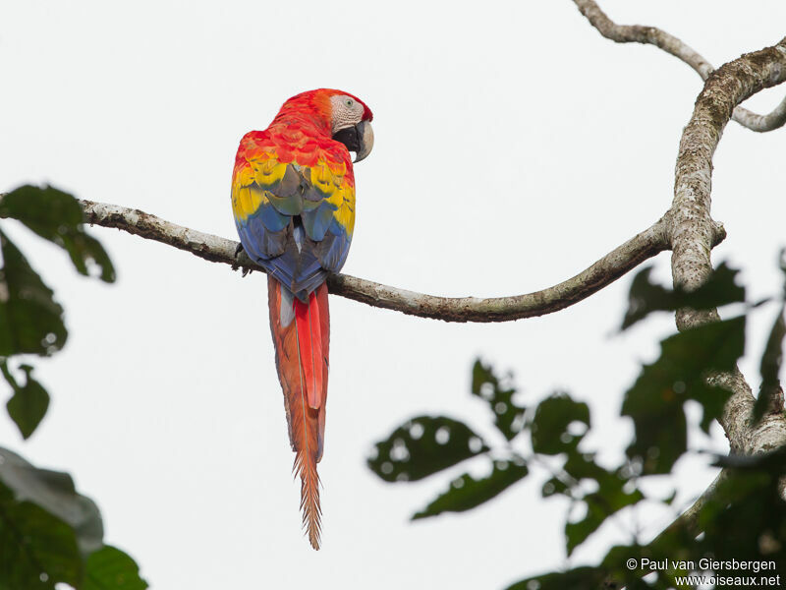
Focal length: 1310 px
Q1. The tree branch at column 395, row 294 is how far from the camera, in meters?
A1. about 2.225 m

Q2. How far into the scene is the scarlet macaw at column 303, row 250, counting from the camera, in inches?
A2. about 91.5 in

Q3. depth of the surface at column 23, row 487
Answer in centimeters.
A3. about 108.4 cm

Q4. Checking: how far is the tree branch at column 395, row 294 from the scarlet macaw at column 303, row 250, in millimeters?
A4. about 207 mm

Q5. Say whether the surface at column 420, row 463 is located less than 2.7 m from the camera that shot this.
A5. yes

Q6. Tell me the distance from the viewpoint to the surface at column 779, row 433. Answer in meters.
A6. about 1.554 m

